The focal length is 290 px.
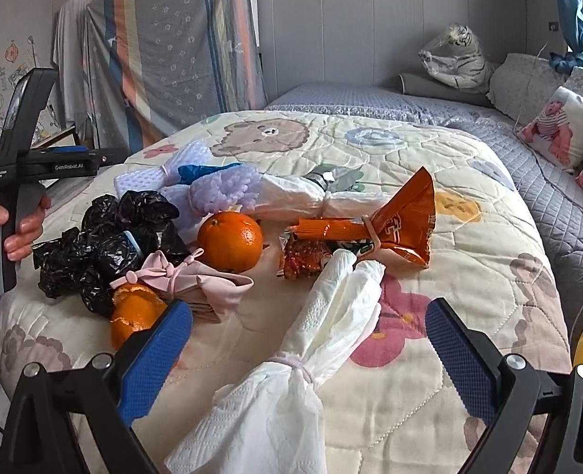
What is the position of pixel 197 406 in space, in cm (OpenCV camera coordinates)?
(-5.7, 10.0, 14.3)

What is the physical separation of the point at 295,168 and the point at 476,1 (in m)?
2.443

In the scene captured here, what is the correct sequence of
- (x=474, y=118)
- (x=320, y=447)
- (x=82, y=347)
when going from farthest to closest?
(x=474, y=118) → (x=82, y=347) → (x=320, y=447)

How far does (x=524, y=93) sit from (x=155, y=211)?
6.459 ft

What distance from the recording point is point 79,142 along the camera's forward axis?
2.265 metres

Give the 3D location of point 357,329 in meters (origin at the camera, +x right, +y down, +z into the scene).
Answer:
(0.036, 0.053, 0.154)

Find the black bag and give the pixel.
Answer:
[108,237]

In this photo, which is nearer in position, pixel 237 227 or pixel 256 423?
pixel 256 423

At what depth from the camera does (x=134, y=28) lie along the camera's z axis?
155.8 cm

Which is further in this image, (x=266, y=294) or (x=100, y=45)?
(x=100, y=45)

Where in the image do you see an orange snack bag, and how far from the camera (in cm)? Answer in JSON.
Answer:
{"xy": [386, 227], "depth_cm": 20.0}

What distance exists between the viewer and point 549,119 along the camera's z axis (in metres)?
0.778

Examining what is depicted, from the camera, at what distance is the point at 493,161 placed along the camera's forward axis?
408 mm

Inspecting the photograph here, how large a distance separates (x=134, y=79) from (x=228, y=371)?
8.052 ft

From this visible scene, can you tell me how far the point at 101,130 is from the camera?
2.137 meters

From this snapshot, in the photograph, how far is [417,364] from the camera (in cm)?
15.2

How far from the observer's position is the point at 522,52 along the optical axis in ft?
4.745

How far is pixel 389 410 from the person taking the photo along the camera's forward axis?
0.131 meters

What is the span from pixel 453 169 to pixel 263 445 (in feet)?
1.327
